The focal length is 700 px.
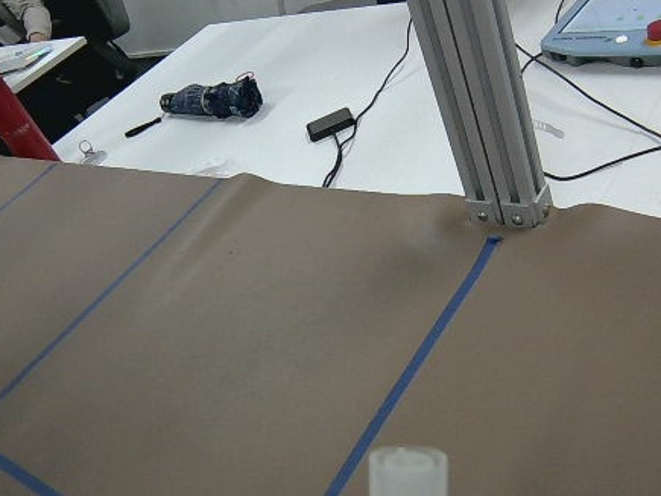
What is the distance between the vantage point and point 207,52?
162.6 cm

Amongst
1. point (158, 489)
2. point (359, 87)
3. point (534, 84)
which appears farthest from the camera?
point (359, 87)

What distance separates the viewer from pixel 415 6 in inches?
19.86

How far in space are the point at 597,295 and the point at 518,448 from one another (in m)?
0.138

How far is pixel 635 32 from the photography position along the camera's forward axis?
92.5cm

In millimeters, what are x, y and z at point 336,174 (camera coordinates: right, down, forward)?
(9, -104, 995)

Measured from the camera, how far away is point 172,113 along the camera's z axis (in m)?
1.390

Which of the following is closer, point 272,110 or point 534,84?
point 534,84

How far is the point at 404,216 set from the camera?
67.0 cm

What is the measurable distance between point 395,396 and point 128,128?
1.096 meters

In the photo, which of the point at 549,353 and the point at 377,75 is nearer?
the point at 549,353

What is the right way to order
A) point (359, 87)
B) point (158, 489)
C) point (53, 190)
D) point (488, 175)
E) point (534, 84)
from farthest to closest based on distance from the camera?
1. point (359, 87)
2. point (53, 190)
3. point (534, 84)
4. point (488, 175)
5. point (158, 489)

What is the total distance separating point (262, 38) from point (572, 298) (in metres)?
1.203

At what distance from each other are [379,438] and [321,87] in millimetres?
867

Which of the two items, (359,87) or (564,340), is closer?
(564,340)

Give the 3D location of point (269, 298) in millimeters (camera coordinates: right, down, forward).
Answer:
(-56, 48, 653)

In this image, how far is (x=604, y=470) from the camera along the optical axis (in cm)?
40.5

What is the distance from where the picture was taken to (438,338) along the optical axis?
0.535 meters

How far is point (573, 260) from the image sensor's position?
54.2cm

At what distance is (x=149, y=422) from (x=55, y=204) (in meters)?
0.528

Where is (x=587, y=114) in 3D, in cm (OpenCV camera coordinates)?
(32.1, -16.6, 87.6)

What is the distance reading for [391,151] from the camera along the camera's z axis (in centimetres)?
98.8

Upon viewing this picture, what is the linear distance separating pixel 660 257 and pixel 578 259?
59mm
